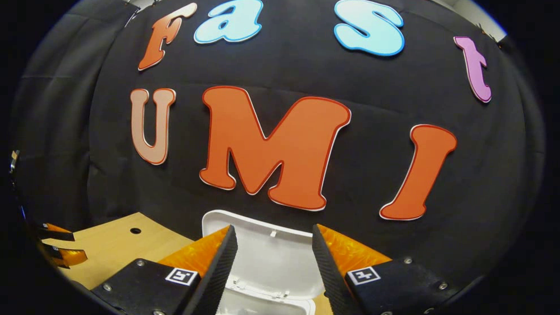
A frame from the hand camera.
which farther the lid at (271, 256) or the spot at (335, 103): The spot at (335, 103)
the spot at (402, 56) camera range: 28.0 centimeters
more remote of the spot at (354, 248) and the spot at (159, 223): The spot at (159, 223)
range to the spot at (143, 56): 44.6 centimeters
